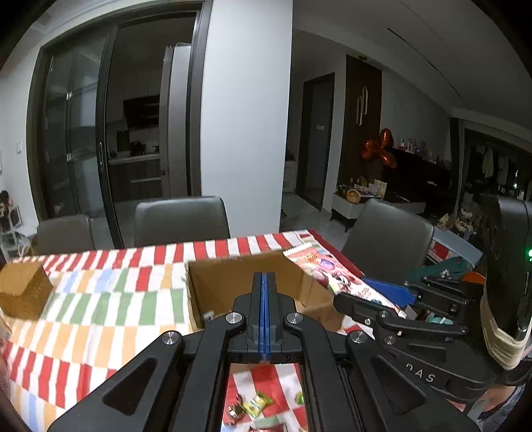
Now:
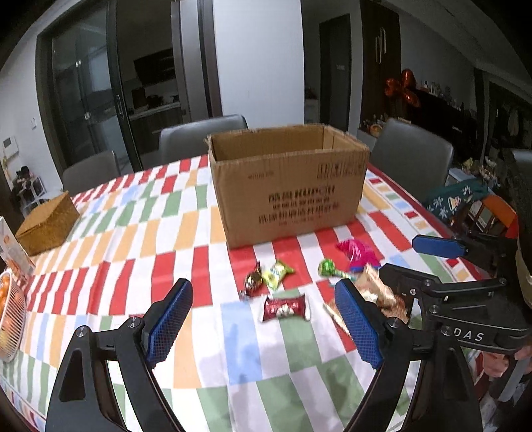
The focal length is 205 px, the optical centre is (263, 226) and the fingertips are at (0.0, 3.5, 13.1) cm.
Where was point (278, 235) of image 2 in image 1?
[256, 364]
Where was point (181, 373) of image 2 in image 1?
out of view
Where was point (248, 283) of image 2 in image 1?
[232, 416]
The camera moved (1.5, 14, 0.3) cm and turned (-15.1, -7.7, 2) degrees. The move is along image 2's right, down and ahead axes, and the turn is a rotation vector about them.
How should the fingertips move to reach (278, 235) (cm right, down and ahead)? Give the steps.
In image 1: (256, 364)
Lens distortion: too large to triangulate
Depth by eye ~ 33.2 cm
Right of the camera = (x - centre x) * depth / focal length = (278 - 263) * 33.2 / 205 = 2.4 cm
Down from the camera = (y - centre y) * depth / focal length = (235 - 226) * 33.2 / 205 = 1.5 cm
Offset = (right, down, depth) - fingertips = (2.4, 1.5, 33.2) - (0.0, 3.5, 13.1) = (2.4, -2.0, 20.1) cm
Is that point where the fingertips would close? no
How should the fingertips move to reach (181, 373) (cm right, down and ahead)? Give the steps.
In image 1: out of view, so can't triangulate
Depth by eye ~ 18.2 cm
Right of the camera ~ -9.8 cm
Down from the camera ~ 17.5 cm
Offset = (right, down, depth) - fingertips = (-9.8, 17.5, 18.2) - (0.0, 3.5, 13.1) = (-9.8, 14.0, 5.1) cm
Is that point where the fingertips would close? no
